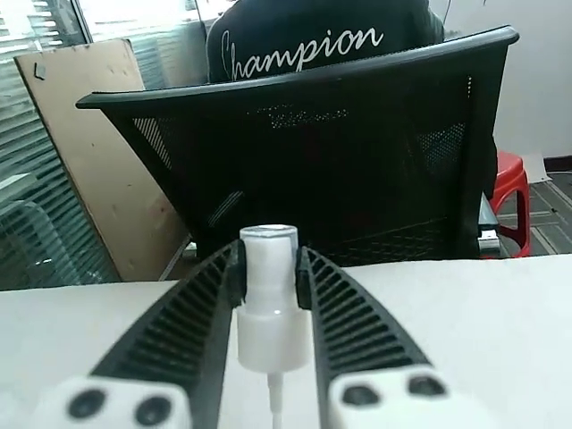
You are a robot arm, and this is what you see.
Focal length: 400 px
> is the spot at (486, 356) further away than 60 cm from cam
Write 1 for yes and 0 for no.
0
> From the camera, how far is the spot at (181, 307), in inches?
4.2 in
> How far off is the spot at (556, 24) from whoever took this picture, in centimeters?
161.7 cm
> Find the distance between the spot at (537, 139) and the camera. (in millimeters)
1817 mm
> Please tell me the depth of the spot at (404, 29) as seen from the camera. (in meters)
0.575 m
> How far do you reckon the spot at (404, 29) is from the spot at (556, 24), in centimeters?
146.8 cm
